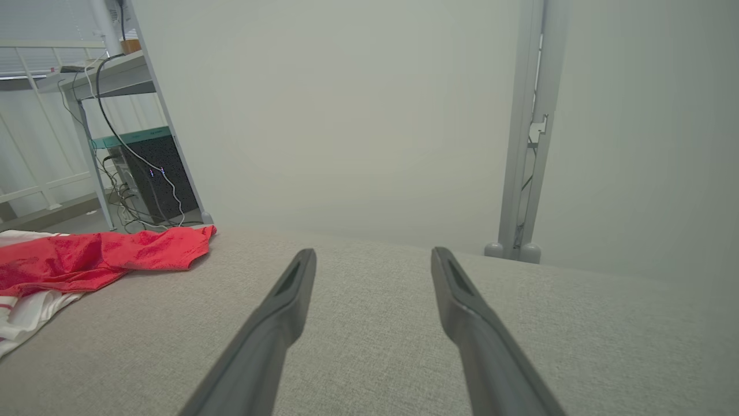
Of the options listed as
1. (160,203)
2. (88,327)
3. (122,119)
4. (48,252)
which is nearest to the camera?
(88,327)

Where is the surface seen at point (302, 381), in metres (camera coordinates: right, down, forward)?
(-0.046, 0.126, 0.207)

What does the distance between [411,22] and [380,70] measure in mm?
102

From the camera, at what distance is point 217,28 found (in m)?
0.697

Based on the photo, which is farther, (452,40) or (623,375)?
(452,40)

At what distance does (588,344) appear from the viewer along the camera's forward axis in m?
0.216

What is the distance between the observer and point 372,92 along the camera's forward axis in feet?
1.971

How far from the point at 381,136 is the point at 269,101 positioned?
30.8 centimetres

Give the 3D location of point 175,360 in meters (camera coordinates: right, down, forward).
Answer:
(-0.160, 0.128, 0.236)

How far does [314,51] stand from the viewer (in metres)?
0.619

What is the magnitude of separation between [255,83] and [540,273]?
0.728 meters

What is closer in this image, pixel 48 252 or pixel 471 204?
pixel 48 252

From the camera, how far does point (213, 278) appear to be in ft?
1.157

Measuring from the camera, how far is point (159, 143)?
1.549 meters

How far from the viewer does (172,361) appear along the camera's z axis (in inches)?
9.27

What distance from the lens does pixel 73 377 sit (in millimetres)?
233

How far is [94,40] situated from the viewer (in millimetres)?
1847

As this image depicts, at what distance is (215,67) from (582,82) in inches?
32.33

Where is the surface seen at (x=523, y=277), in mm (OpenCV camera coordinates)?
(173, 77, 314)

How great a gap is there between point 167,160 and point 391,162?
4.981 feet

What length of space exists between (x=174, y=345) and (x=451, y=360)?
9.37 inches

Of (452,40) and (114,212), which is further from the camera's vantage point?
(114,212)

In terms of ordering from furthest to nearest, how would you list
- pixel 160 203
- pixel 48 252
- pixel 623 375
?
pixel 160 203
pixel 48 252
pixel 623 375
